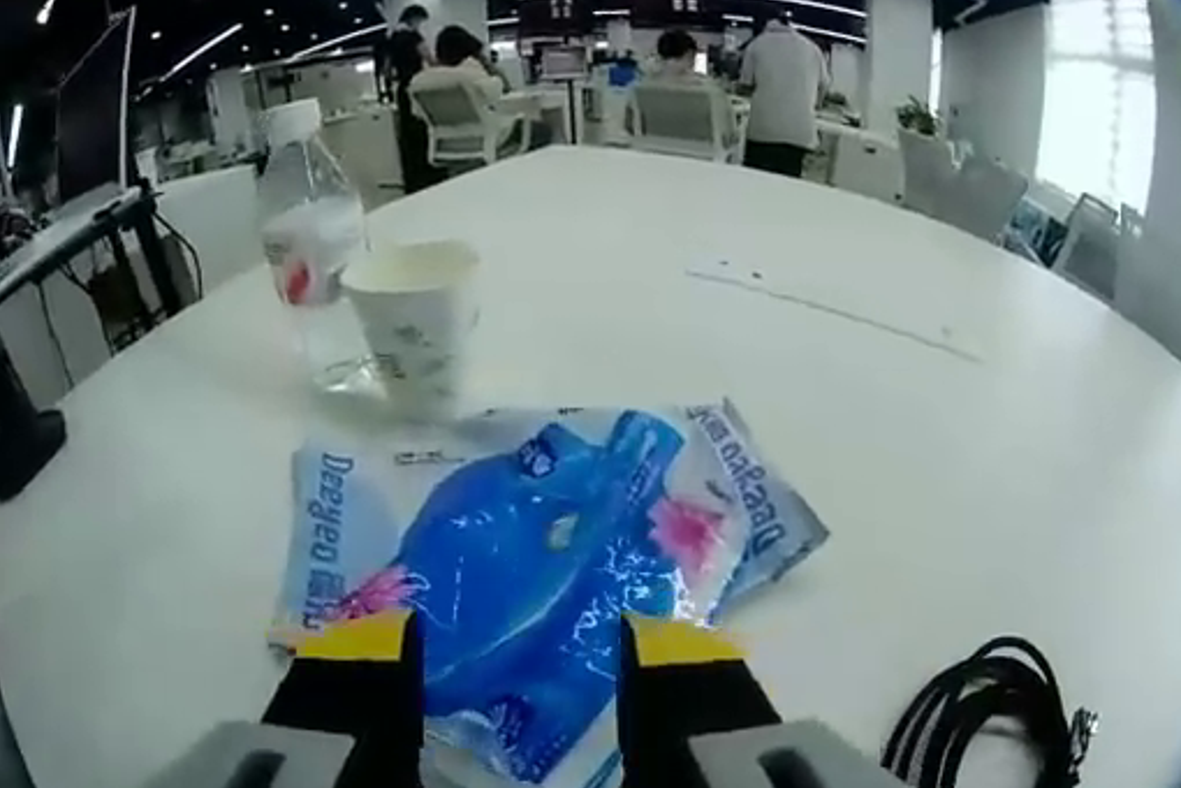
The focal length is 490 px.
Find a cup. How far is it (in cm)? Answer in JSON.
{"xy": [408, 293], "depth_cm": 21.5}
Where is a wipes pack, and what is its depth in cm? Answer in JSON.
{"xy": [526, 529], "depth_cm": 16.7}
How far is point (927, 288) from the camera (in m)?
0.39
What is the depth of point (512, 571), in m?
0.15
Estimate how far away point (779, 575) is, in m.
0.17
